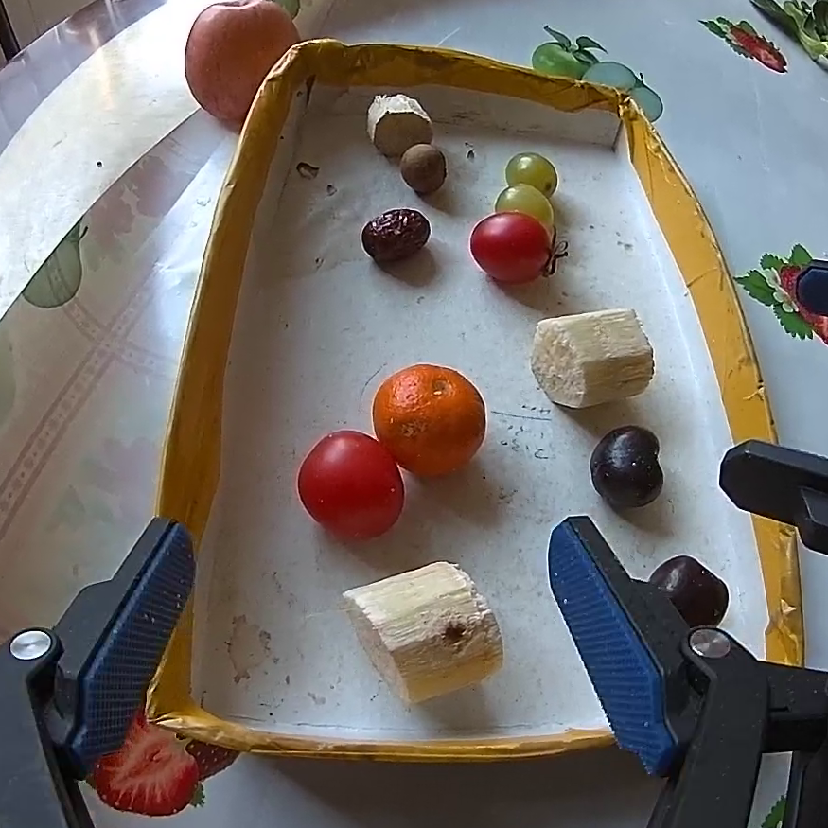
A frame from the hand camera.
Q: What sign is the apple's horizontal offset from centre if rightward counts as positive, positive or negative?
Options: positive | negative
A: negative
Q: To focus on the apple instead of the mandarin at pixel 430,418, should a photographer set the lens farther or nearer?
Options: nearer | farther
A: farther
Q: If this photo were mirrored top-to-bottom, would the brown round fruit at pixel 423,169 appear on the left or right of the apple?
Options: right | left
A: right
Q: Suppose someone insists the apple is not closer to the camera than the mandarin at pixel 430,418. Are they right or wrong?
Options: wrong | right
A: right
